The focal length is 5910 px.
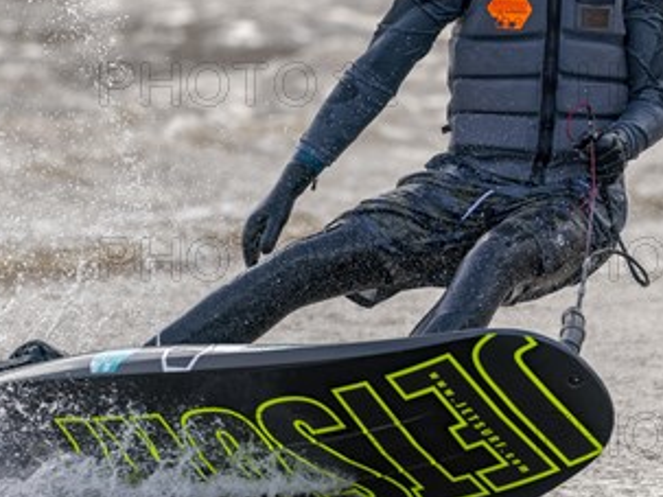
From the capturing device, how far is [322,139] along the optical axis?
16.4 metres

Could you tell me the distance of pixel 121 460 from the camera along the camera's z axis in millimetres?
16069

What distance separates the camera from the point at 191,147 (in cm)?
3004

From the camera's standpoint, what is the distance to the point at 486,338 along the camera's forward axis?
14927mm

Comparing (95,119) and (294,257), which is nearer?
(294,257)

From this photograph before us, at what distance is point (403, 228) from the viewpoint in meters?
16.2

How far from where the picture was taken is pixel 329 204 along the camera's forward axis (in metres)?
27.1

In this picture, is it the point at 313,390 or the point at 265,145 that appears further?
the point at 265,145

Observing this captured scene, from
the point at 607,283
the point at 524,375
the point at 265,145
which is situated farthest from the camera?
the point at 265,145

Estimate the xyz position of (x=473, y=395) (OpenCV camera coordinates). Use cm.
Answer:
(37, 38, 1526)

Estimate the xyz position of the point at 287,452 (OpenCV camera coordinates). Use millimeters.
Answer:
(-117, 545, 15851)

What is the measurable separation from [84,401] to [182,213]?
34.8 ft

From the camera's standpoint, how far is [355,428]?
614 inches

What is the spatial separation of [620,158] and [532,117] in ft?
1.52

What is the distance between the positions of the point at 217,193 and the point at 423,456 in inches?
472

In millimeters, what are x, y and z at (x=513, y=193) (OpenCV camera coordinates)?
(503, -151, 16376)

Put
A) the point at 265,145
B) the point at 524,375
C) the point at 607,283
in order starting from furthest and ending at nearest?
1. the point at 265,145
2. the point at 607,283
3. the point at 524,375

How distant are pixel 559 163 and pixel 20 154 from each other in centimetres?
1310

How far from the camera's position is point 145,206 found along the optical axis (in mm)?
26716

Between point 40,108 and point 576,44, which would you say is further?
point 40,108

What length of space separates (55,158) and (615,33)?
42.6 feet

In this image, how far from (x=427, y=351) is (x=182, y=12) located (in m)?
26.3

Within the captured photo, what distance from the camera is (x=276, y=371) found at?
50.7ft
